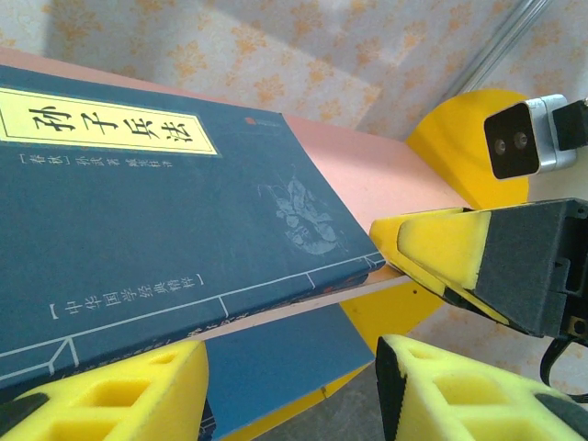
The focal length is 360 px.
> To center the top book located at (163, 218) on the gripper's axis, what sideways and vertical motion is required? Answer in a sentence.
To aim the arm at the top book located at (163, 218), jog it 0.054m to the left and 0.009m up.
> if the hand moves 0.03m straight ahead, does it still fall short of the top book located at (163, 218)
Write 1 for yes and 0 for no.
1
